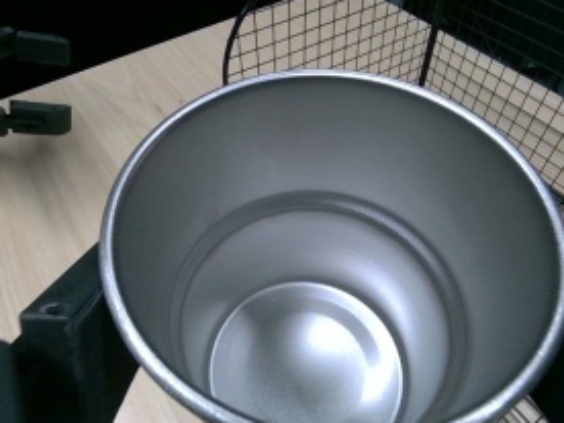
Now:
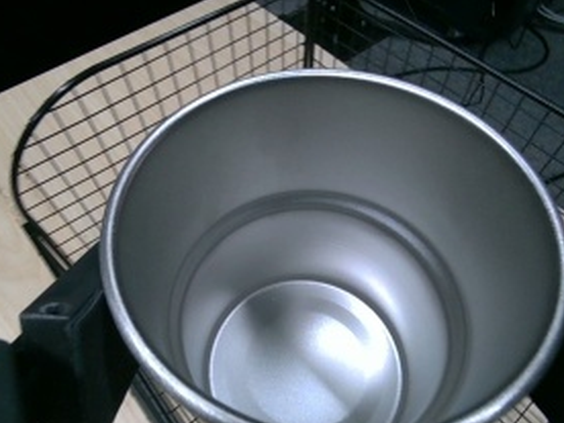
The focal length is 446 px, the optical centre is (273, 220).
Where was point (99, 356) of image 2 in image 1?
on the gripper
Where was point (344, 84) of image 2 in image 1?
on the gripper
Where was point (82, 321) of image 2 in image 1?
on the gripper
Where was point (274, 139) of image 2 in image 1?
moved
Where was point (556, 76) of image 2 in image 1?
out of view
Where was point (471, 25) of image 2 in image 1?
[545, 56]
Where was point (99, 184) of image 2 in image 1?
hidden
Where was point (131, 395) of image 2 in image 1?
hidden
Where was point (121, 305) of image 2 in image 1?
on the gripper
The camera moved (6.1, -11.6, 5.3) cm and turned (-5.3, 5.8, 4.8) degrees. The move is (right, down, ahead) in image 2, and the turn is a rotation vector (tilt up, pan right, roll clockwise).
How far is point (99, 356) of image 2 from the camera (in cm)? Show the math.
Same point in image 1: it moves with the camera, so can't triangulate
Depth ≈ 6.8 cm
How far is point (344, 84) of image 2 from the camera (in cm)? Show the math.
Same point in image 1: it moves with the camera, so can't triangulate
Depth ≈ 8.6 cm
